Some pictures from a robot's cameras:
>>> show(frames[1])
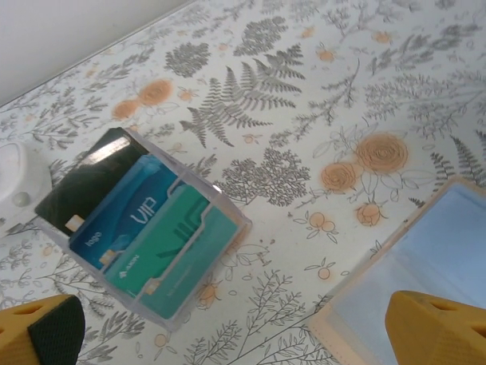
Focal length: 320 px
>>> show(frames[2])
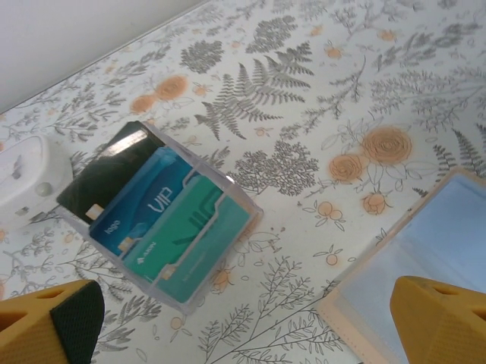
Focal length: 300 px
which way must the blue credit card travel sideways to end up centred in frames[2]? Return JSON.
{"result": "right"}
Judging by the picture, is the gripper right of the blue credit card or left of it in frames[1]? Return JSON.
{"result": "right"}
